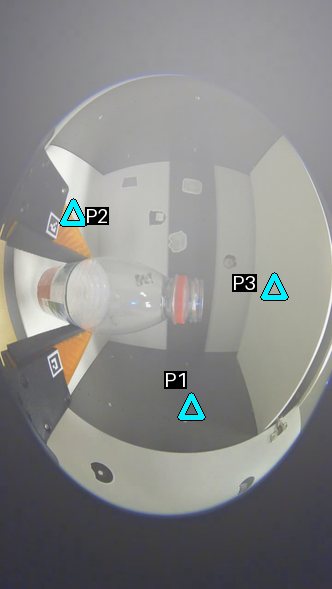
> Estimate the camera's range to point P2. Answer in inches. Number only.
8.3
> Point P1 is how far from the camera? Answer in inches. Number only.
8.2
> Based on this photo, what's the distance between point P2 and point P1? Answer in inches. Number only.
17.9
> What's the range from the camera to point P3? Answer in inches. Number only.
7.9
